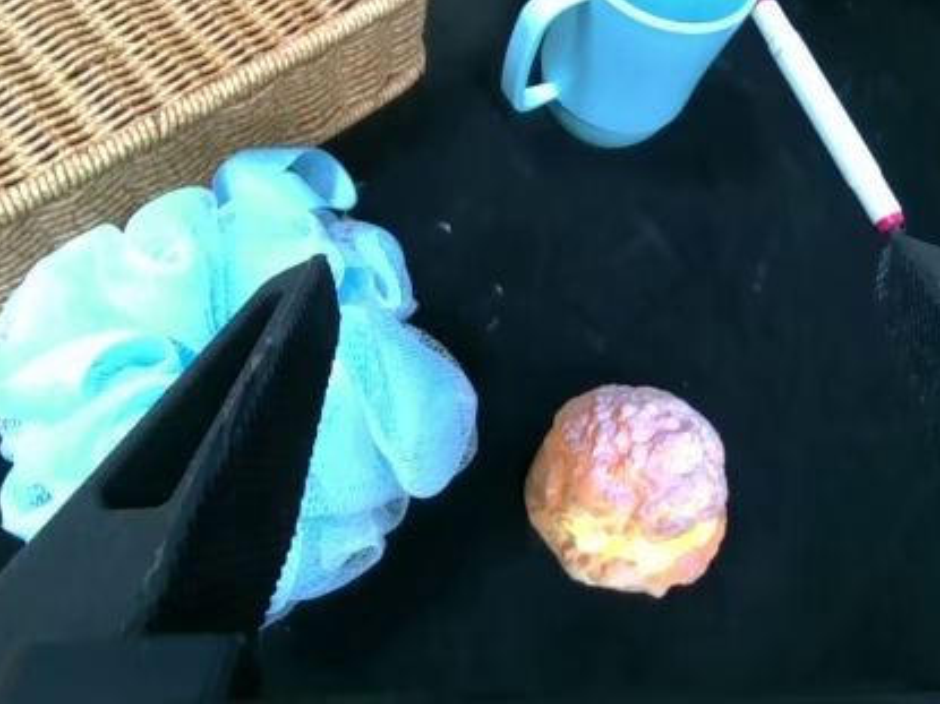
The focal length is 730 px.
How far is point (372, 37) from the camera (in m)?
0.298
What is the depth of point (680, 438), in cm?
25.5
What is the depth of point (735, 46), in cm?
41.1
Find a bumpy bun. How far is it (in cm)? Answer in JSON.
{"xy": [624, 485], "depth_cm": 24.8}
